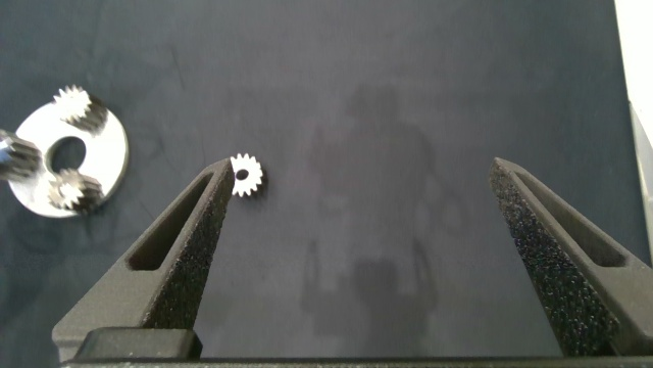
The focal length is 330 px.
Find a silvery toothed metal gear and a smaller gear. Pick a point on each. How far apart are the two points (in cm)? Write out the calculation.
Silvery toothed metal gear: at (80, 106), depth: about 35.4 cm
Smaller gear: at (248, 172), depth: about 34.1 cm
Difference across the image: about 19.9 cm
Depth difference = 35.4 - 34.1 = 1.3 cm
Distance = sqrt(difference across the image^2 + depth difference^2) = sqrt(19.9^2 + 1.3^2) = 19.9 cm
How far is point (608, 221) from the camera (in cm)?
32.5
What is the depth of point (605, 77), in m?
0.354
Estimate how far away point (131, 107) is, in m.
0.390
